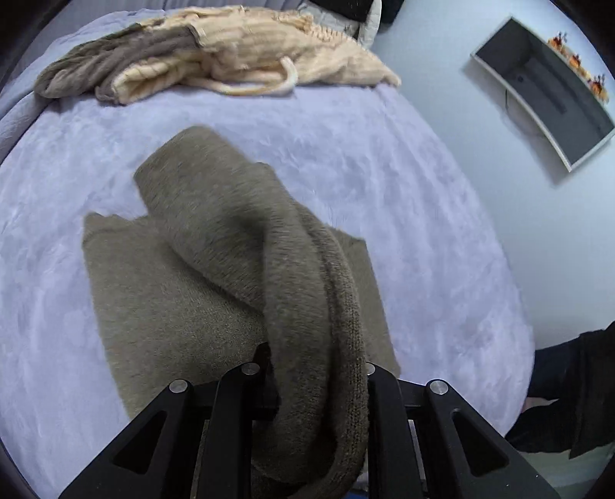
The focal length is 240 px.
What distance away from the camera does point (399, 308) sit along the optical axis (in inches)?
9.88

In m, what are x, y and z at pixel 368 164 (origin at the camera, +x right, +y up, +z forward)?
(0.085, 0.139, 0.316)

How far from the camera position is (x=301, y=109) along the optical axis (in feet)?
1.042

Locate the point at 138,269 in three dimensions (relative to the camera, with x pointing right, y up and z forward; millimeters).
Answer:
(-121, -6, 137)

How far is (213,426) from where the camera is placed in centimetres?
5.0

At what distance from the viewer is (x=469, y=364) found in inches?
9.77

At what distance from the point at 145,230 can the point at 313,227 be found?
13.4 cm

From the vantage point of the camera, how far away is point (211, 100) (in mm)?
260

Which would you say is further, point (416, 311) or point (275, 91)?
point (275, 91)

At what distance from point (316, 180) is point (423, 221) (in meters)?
0.166

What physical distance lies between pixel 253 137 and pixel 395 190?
206mm

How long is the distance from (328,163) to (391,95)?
397 mm

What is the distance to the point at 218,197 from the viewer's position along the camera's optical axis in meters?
0.102

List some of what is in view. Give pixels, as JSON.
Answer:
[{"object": "wall-mounted screen", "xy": [546, 92]}, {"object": "sweater", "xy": [269, 260]}]

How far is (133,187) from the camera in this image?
17.8 centimetres

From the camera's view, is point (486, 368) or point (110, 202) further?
point (486, 368)

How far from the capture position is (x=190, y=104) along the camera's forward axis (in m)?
0.238

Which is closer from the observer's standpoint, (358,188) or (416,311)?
(416,311)
